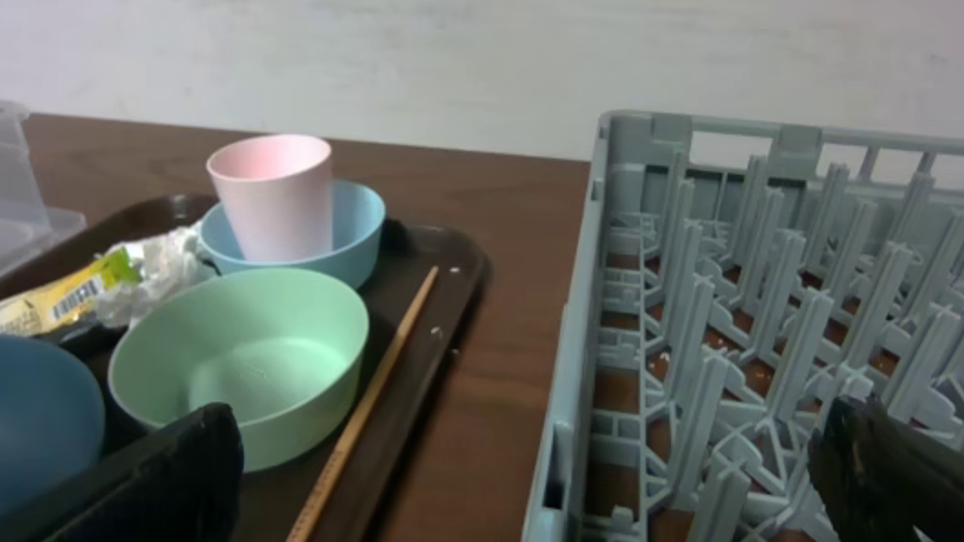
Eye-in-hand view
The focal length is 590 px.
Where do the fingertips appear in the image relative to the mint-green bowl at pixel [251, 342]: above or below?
below
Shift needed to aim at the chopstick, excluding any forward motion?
89 mm left / 142 mm down
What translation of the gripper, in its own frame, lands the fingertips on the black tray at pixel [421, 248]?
76 mm left / 122 mm down / 333 mm forward
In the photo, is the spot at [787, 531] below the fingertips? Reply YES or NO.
YES
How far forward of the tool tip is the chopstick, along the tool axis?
123 mm
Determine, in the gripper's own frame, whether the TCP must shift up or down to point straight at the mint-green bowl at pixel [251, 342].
down
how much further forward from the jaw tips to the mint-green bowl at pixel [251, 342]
211 mm
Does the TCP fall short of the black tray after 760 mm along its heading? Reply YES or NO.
NO
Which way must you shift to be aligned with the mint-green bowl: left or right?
left
